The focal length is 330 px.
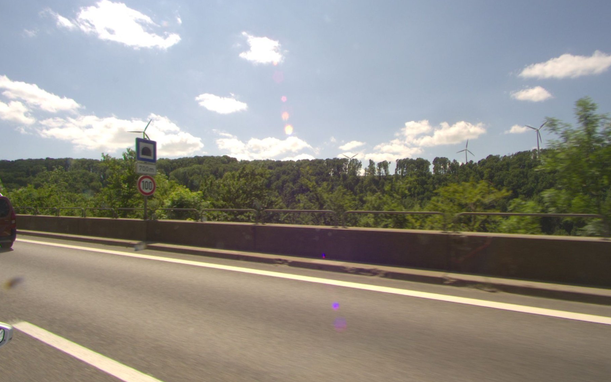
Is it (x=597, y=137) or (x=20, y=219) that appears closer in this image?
(x=20, y=219)

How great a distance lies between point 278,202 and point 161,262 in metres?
9.28

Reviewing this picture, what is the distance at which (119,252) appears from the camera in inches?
393

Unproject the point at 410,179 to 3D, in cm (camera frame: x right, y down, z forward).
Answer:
(492, -50, 1554)

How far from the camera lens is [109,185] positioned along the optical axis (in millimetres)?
24757

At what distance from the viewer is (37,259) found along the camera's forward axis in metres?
8.85

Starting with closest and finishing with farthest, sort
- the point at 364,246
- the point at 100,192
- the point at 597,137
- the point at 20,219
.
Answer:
the point at 364,246 → the point at 20,219 → the point at 597,137 → the point at 100,192

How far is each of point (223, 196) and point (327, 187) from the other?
5633 mm

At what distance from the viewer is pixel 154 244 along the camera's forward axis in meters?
10.7

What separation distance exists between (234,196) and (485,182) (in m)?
12.2

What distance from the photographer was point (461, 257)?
6352 millimetres

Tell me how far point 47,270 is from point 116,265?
4.43 ft

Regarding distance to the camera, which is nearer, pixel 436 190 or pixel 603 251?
pixel 603 251

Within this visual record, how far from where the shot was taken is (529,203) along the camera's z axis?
12.5 metres

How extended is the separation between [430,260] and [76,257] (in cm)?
928

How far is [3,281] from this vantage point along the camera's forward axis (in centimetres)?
647

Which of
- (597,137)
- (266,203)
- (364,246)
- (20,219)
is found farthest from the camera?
(266,203)

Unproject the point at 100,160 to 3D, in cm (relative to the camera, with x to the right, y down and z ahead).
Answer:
(-1485, -214, 2423)

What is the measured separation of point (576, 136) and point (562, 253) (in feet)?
26.5

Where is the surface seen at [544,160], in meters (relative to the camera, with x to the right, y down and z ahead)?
(8.82, -1.07, 12.23)

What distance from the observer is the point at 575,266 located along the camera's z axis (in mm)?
5447

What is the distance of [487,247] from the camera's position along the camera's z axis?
6161 millimetres

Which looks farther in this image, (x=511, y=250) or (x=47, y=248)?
(x=47, y=248)
